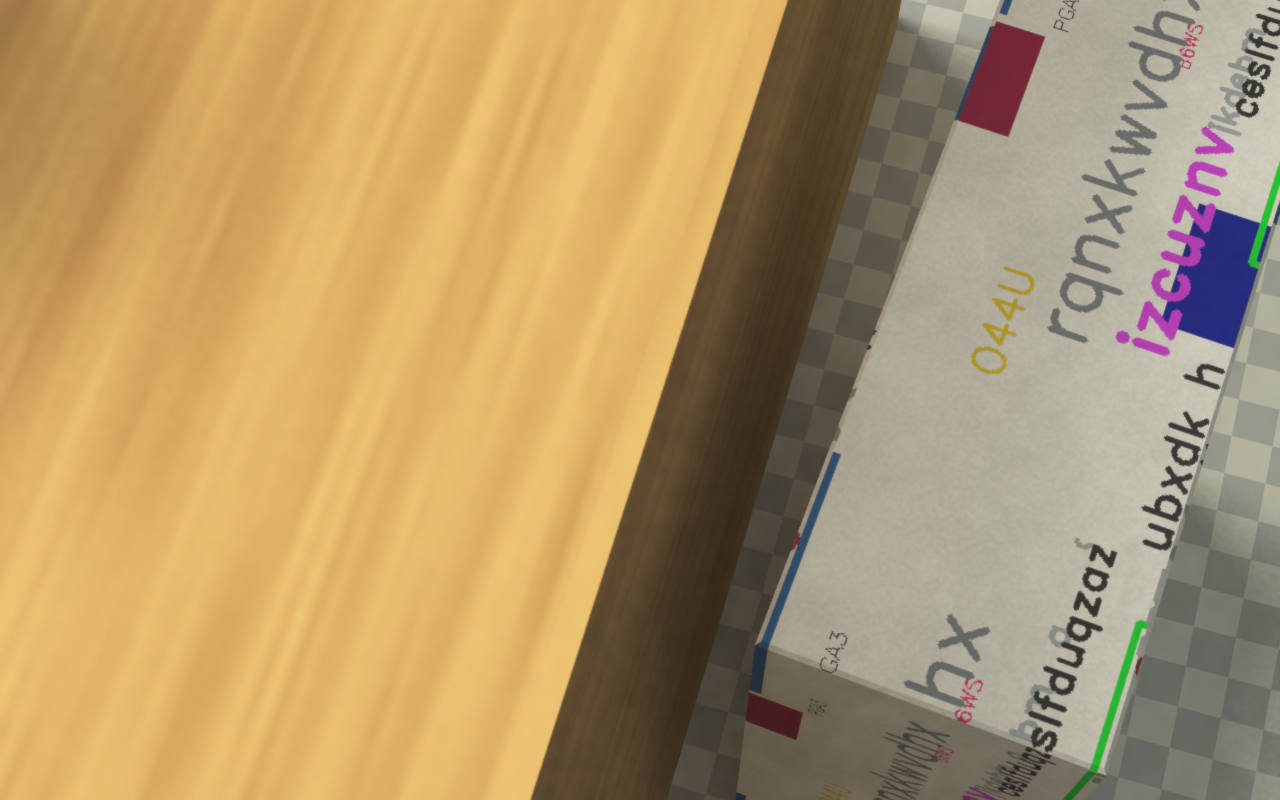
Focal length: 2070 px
Depth comparison between the surface at (493,269) and the surface at (722,792): which is farther?
A: the surface at (493,269)
B: the surface at (722,792)
-> B
Depth comparison between the surface at (565,390) and the surface at (857,199): which is farther?
A: the surface at (857,199)
B: the surface at (565,390)
-> A
Depth comparison between the surface at (641,793) and the surface at (1013,690): which is farther?
A: the surface at (641,793)
B: the surface at (1013,690)
-> A
distance camera the surface at (667,225)
A: 18.5 inches
B: 29.0 inches
C: 7.6 inches
D: 11.8 inches
-> D
Please give distance of the surface at (722,792) from the surface at (493,269).
A: 16.1 inches
B: 11.1 inches
-> B
